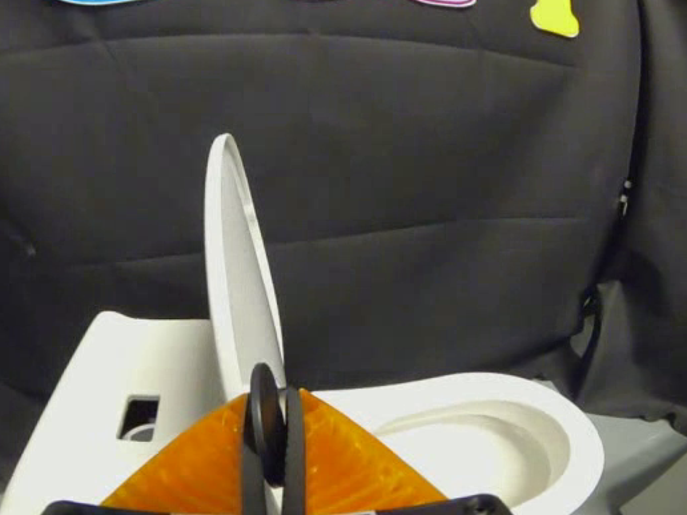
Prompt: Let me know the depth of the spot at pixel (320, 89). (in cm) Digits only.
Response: 65.3

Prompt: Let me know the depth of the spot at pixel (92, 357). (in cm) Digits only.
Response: 39.8

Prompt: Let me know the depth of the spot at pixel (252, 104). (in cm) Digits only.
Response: 62.6

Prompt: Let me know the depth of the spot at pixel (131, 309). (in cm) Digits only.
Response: 69.5

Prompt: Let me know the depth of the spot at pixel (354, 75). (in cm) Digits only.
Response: 66.2

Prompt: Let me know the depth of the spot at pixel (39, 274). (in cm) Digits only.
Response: 61.1

